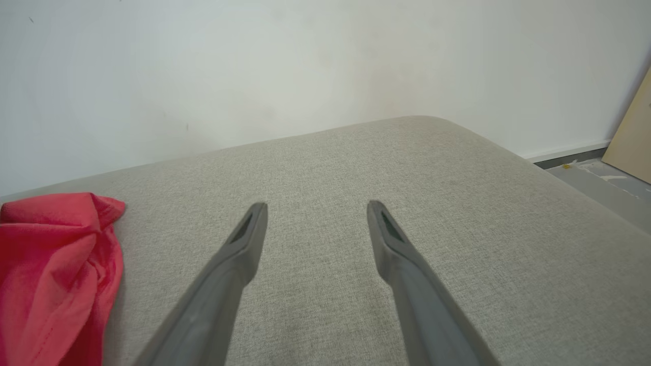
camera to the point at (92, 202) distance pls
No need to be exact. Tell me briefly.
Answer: Relative to the camera, the point at (92, 202) sits at a depth of 0.22 m.
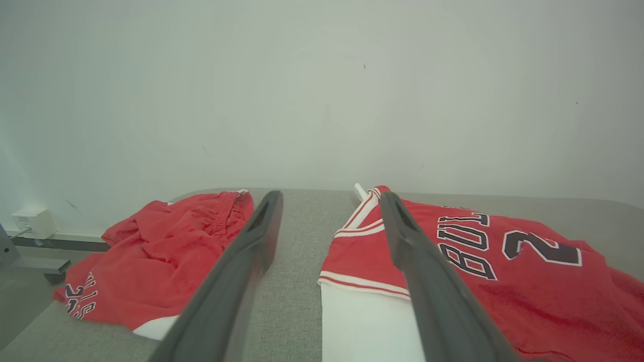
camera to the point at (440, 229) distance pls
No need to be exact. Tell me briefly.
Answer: Relative to the camera, the point at (440, 229) sits at a depth of 0.31 m.
